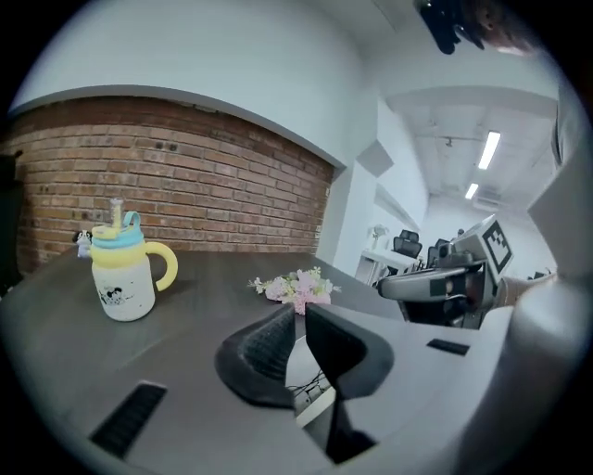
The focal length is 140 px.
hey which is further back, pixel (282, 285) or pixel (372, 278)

Pixel (372, 278)

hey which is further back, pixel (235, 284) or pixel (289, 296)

Pixel (235, 284)

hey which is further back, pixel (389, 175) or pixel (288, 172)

Pixel (389, 175)

